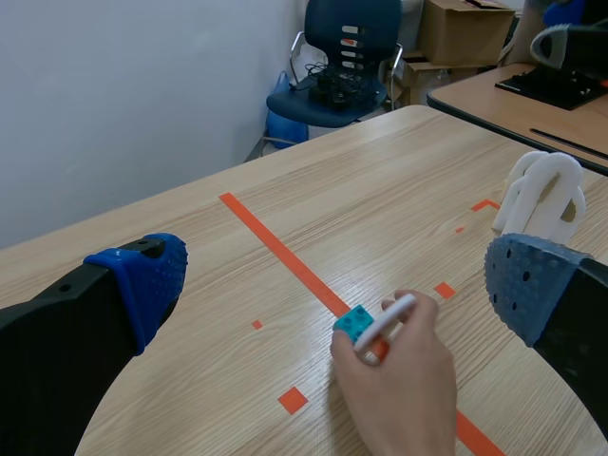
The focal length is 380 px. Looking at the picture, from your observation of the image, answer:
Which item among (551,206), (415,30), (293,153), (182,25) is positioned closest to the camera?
(551,206)

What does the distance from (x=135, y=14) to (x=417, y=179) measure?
0.862 meters

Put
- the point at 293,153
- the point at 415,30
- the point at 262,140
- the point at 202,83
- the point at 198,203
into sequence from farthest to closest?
the point at 415,30 → the point at 262,140 → the point at 202,83 → the point at 293,153 → the point at 198,203

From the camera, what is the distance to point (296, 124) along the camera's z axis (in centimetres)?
209.2

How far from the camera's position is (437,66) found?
2.373 meters

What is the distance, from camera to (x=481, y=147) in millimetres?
695

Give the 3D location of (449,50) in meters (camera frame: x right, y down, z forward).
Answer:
(0.889, -1.156, 2.315)

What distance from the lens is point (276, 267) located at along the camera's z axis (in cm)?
45.9

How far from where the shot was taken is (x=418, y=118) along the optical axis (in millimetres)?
790

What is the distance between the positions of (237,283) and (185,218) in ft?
0.500

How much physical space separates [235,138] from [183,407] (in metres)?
1.548

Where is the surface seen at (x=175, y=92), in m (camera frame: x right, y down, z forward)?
(-0.426, -0.461, 1.197)

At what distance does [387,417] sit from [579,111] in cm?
92.9

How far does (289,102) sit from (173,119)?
2.047ft

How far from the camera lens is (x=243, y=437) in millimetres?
310

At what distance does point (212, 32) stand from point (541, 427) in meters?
1.481

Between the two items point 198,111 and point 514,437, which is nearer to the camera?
point 514,437

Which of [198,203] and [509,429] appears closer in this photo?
[509,429]

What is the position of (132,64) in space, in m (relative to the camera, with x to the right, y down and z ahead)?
(-0.465, -0.456, 0.983)

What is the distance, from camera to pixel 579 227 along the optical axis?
520 millimetres

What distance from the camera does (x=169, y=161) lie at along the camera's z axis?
124.7cm

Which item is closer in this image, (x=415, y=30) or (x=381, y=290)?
(x=381, y=290)

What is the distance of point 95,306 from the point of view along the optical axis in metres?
0.082
